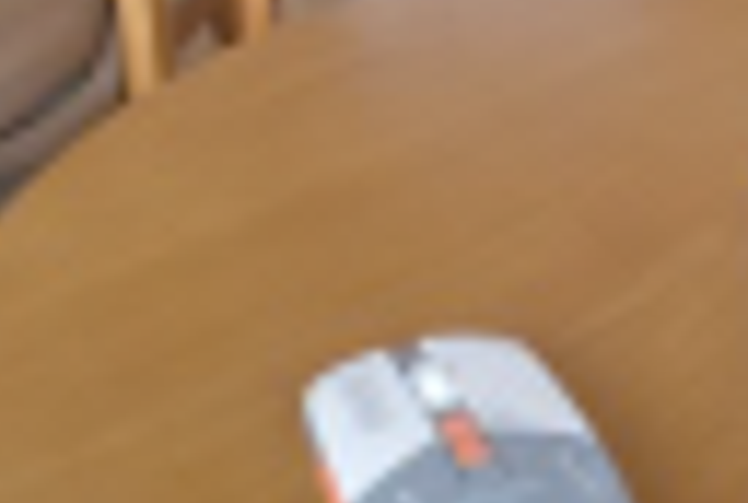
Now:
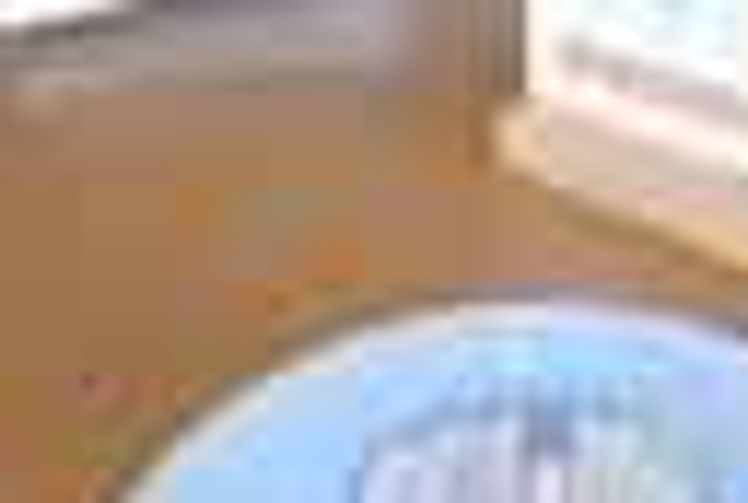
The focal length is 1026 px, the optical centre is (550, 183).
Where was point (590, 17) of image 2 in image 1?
out of view
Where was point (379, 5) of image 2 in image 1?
out of view
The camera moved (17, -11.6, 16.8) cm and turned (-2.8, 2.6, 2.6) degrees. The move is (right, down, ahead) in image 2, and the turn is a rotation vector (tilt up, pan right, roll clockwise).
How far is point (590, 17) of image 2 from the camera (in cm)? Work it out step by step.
Same point in image 1: out of view, so can't triangulate
Depth ≈ 30.9 cm
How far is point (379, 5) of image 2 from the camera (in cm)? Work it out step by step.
Same point in image 1: out of view, so can't triangulate
Depth ≈ 64.9 cm
